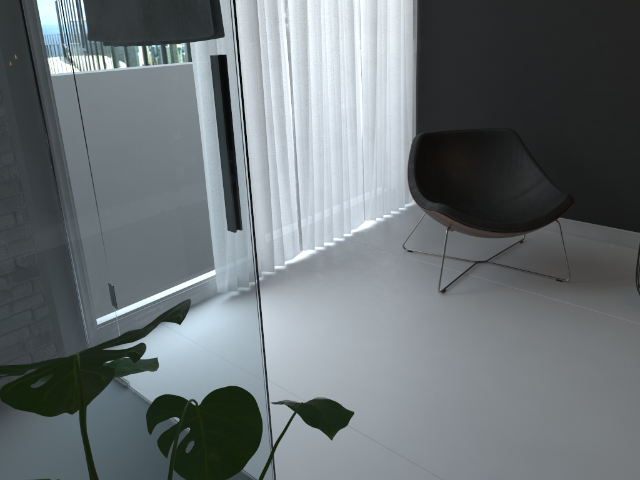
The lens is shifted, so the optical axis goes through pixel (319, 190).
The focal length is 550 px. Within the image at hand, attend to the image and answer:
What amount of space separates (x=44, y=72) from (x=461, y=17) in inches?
120

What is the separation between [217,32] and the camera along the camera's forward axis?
1206mm

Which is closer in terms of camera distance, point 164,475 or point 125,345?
point 125,345

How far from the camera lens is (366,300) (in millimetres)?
2736

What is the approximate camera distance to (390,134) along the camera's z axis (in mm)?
3771

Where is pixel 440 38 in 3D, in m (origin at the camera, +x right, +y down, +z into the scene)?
(0.80, -1.01, 3.66)

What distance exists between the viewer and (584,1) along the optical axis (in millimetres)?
3029

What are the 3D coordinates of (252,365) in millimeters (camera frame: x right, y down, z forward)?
(-180, 463, 1464)

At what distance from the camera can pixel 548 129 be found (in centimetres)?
333

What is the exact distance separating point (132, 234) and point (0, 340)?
297 mm

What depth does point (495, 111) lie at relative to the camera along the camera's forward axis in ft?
11.6

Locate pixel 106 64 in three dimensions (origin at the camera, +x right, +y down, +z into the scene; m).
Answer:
(-0.40, -0.24, 1.03)

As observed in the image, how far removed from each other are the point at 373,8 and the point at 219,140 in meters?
2.34

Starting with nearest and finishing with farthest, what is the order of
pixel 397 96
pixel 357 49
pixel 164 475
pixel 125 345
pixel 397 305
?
pixel 125 345 → pixel 164 475 → pixel 397 305 → pixel 357 49 → pixel 397 96

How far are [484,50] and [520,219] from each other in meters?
1.21

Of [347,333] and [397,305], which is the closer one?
[347,333]

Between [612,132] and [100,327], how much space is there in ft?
9.64

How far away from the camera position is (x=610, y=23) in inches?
117

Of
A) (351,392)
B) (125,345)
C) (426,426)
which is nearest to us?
(125,345)

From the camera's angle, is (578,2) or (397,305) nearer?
(397,305)

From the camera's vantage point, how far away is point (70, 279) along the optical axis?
1.05 m

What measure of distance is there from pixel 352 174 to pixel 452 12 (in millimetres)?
1229

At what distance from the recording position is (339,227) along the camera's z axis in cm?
347
